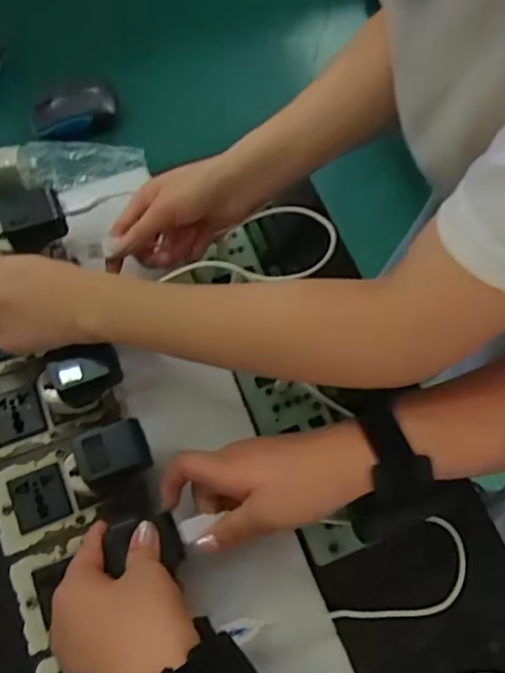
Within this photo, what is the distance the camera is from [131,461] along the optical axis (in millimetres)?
393

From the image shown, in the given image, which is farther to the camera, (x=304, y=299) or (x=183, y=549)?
(x=183, y=549)

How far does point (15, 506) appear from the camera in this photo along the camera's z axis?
42.2 centimetres

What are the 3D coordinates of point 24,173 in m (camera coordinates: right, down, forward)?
(-0.227, -0.161, 0.580)

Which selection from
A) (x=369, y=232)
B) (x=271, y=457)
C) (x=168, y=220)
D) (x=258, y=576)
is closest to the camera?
(x=271, y=457)

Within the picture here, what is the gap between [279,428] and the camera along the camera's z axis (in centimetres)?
46.8

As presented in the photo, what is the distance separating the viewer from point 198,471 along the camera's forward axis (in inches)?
14.53

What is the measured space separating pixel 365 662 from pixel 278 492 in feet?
0.581

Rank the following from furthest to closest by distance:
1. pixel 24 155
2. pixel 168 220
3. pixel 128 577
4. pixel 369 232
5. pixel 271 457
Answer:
pixel 369 232 → pixel 24 155 → pixel 168 220 → pixel 271 457 → pixel 128 577

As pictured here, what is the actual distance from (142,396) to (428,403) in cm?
22.5

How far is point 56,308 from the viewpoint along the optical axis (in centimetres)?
38.6

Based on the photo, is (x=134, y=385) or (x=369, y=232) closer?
(x=134, y=385)

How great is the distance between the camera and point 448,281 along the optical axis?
292mm

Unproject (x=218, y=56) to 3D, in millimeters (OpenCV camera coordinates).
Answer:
(-59, -485, 1034)

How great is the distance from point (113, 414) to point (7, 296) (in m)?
0.129

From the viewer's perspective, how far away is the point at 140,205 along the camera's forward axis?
1.533 ft

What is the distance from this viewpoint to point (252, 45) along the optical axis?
3.333 feet

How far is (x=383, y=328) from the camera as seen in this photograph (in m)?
0.311

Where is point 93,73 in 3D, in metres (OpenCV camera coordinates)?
(-0.282, -0.462, 1.047)

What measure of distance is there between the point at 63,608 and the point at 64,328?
0.578 feet

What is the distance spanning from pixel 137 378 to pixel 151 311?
102 mm

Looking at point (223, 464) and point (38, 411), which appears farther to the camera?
point (38, 411)

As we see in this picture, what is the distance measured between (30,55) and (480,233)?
39.32 inches
